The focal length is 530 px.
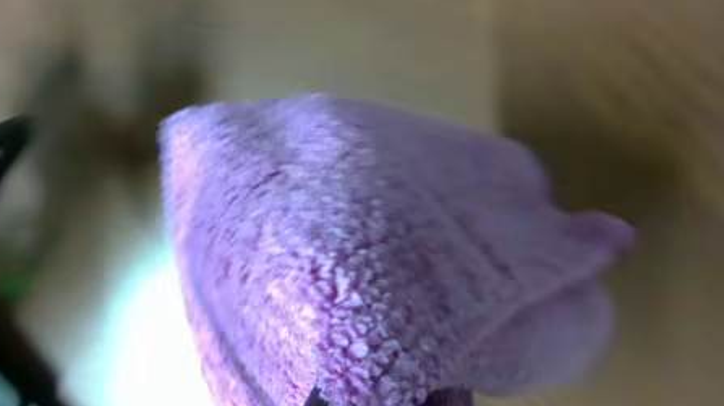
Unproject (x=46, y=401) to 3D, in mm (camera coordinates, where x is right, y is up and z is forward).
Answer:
(-223, -141, 365)

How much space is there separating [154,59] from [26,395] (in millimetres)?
250

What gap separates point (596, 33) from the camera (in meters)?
0.321

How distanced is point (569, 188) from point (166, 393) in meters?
0.299

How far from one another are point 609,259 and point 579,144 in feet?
0.236

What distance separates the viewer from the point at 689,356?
312mm

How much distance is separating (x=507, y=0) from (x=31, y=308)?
38.8cm

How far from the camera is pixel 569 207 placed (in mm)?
323

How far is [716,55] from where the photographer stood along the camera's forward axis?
1.021 ft

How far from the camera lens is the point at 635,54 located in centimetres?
31.8

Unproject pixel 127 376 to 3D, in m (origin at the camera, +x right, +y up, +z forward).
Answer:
(-0.163, -0.120, 0.361)

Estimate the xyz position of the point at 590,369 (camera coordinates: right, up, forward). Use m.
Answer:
(0.140, -0.102, 0.320)

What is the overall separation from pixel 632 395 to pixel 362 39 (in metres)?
0.278

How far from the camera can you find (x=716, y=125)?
31.1 centimetres

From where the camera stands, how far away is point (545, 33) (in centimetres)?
32.6

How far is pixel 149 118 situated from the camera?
36.2cm

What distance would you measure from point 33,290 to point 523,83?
366 millimetres

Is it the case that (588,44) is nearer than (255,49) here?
Yes

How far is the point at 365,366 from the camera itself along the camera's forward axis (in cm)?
7.8

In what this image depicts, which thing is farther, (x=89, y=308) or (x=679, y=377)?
(x=89, y=308)

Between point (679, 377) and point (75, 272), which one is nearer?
point (679, 377)
